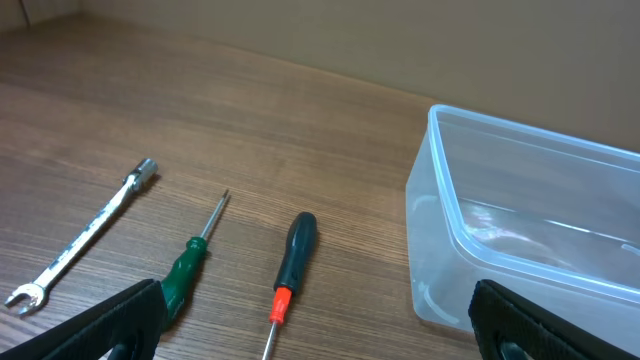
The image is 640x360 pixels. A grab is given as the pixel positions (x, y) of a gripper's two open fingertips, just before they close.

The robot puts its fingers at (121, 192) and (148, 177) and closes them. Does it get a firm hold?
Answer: No

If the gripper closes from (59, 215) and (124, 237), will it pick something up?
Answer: No

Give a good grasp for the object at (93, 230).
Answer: [[100, 181], [158, 200]]

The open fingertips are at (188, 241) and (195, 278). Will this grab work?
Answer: No

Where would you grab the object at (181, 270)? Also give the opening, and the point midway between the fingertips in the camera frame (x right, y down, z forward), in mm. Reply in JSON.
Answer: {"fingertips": [[156, 271], [209, 281]], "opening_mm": 38, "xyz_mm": [-99, 69, 233]}

